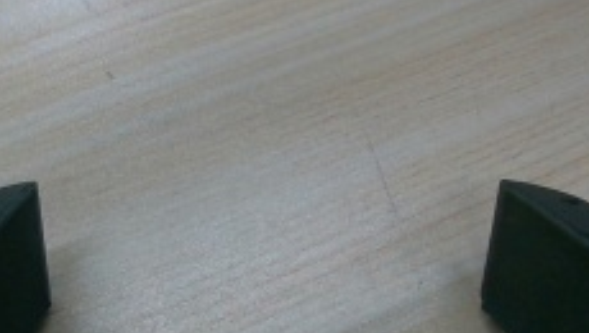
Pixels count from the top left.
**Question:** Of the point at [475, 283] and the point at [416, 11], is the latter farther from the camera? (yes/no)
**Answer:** Yes.

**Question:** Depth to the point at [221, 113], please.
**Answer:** Approximately 4.8 inches.

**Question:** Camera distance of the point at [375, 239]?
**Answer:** Approximately 4.4 inches.

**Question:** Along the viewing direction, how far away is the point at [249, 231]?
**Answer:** Approximately 4.3 inches.

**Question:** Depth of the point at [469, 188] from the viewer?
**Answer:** Approximately 4.7 inches.

